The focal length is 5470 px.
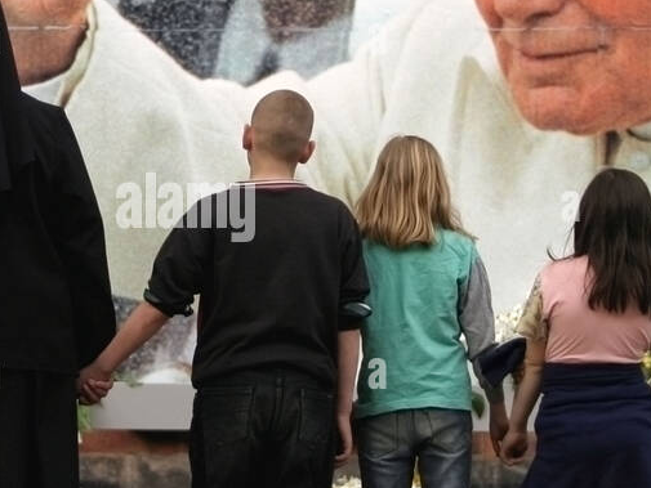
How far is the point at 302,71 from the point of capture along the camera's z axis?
22.9 metres

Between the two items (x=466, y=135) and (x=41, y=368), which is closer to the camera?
(x=41, y=368)

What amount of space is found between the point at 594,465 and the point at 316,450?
0.82 meters

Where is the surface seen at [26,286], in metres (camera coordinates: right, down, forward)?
(-0.81, 0.11, 14.75)

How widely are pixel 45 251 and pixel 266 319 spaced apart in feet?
2.20

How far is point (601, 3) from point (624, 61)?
0.26 metres

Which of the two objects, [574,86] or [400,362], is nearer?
[400,362]

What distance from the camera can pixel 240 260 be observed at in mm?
15249

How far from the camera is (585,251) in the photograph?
51.3 feet

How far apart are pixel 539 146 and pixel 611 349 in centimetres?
744

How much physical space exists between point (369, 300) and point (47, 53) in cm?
733

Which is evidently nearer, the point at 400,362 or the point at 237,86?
the point at 400,362

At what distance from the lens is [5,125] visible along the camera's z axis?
576 inches

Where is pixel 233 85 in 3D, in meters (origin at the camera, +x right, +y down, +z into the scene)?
(-0.38, -0.66, 22.94)

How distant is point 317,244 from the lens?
15.3m

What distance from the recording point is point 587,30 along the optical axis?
22.8 metres

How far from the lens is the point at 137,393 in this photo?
75.3 feet

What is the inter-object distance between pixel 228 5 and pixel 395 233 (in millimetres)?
7169

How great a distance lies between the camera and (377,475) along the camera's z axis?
15.9 metres

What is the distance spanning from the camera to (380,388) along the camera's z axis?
15859mm

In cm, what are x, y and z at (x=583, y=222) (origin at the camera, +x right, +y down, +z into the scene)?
(74, -6, 1566)
